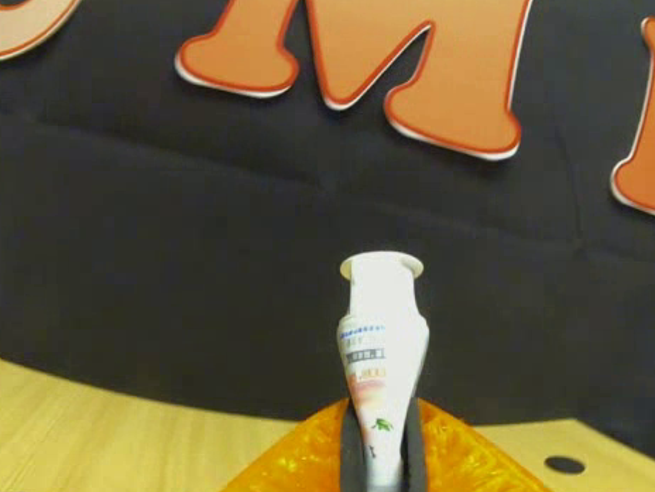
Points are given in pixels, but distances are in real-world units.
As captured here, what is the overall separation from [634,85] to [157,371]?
2.487 ft

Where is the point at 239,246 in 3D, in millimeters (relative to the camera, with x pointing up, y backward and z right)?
(-2, -449, -89)

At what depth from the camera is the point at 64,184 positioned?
405 mm

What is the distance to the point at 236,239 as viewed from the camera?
0.45 m

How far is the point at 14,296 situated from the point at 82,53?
301 mm

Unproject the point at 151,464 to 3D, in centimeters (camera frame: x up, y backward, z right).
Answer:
(-22.1, -34.0, -16.2)

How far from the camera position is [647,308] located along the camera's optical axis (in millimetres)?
566

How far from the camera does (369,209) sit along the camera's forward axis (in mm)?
465

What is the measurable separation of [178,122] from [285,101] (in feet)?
0.36

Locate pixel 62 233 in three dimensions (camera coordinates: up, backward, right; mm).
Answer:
(9, -412, -276)

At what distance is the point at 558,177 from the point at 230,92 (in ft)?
1.31

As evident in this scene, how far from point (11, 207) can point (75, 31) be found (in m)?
0.22

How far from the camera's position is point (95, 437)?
351 mm

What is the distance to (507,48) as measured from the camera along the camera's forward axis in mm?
458

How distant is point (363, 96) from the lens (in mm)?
439

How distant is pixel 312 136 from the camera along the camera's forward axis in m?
0.44

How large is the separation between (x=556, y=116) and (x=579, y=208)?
0.14 m

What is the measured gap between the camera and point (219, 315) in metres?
0.46
